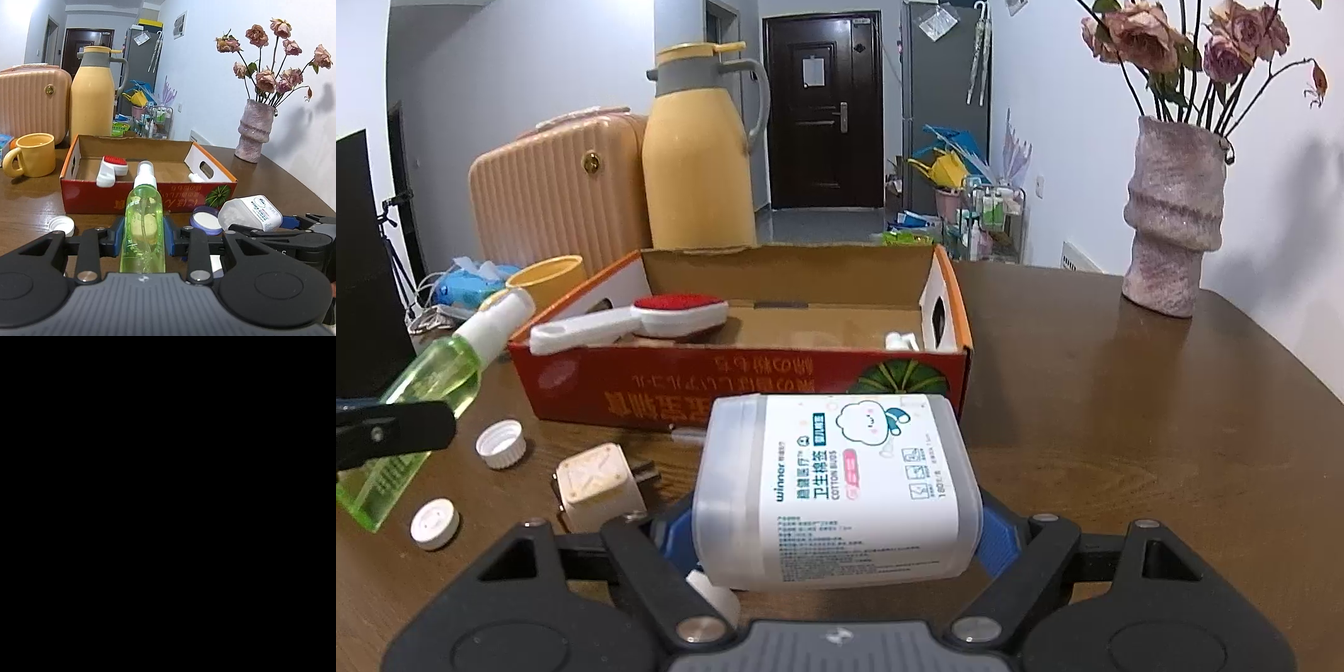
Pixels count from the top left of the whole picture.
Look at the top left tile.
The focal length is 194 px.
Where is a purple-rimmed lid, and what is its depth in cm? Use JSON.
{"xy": [207, 219], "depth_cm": 34.6}
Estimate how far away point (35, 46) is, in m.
2.162
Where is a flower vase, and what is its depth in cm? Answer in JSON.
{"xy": [254, 129], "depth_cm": 62.8}
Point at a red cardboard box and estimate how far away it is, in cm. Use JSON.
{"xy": [93, 199], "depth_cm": 30.5}
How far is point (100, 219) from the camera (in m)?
0.314
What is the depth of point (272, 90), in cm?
44.1
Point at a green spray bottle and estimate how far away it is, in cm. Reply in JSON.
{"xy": [143, 219], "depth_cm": 13.5}
